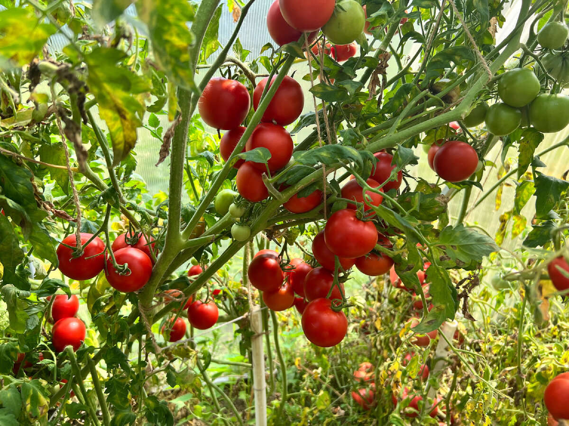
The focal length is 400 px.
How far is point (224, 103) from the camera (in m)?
0.530
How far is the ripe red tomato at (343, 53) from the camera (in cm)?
63.9
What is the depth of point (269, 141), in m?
0.494
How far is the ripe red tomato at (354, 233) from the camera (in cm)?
47.1
